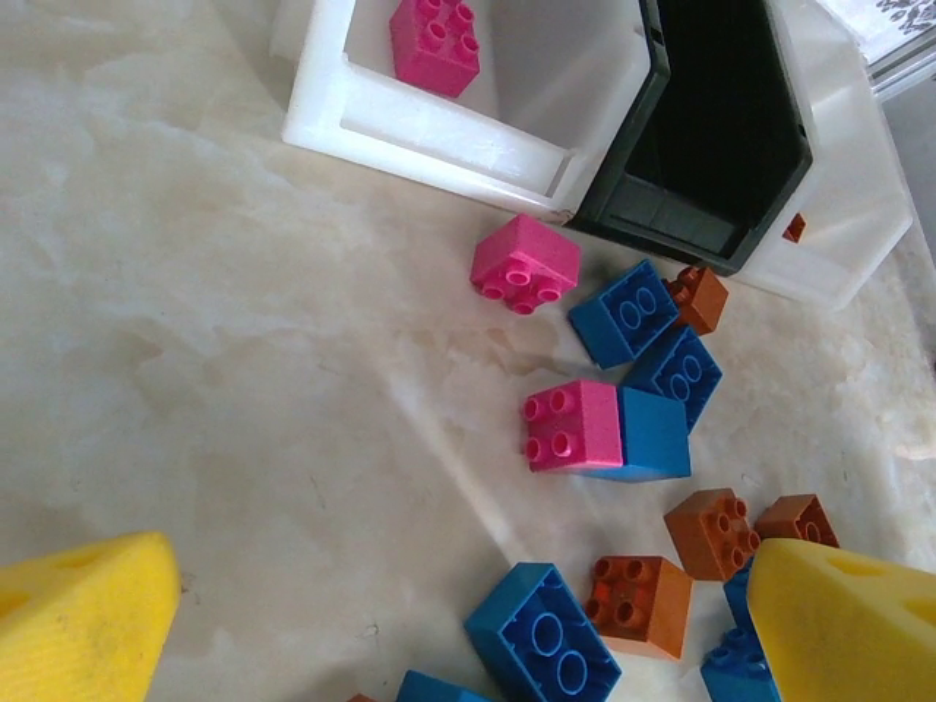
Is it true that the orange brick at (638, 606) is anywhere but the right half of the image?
No.
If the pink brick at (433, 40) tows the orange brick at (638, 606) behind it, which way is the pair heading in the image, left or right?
Left.
